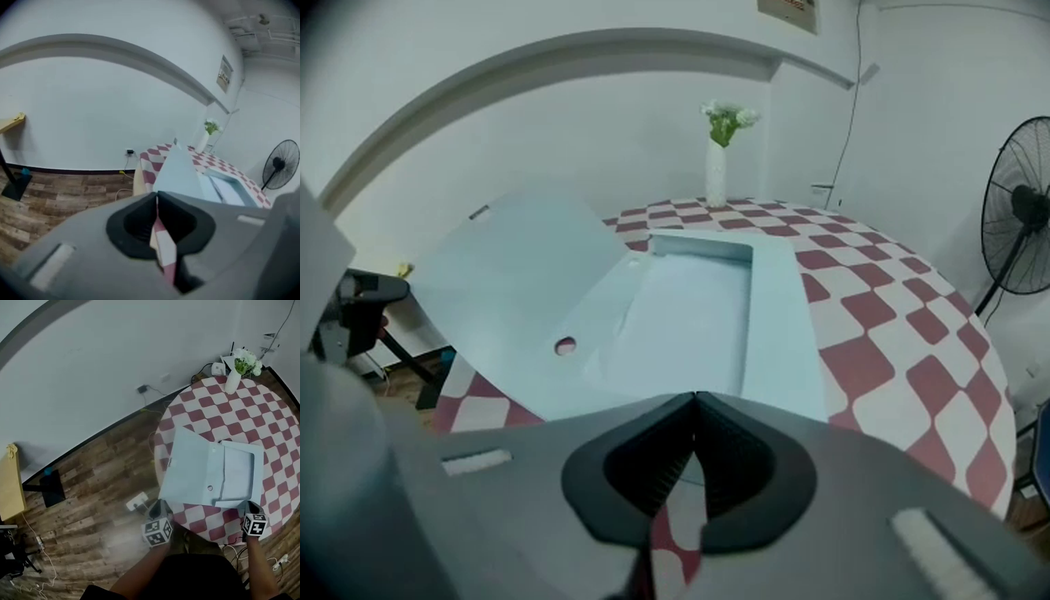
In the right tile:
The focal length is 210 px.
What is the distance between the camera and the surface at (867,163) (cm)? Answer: 89.3
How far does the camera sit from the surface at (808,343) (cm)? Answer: 14.3
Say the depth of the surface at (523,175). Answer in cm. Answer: 79.0
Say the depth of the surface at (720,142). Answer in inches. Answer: 18.5
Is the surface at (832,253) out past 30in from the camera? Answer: no
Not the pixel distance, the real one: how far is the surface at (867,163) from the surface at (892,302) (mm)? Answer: 1493
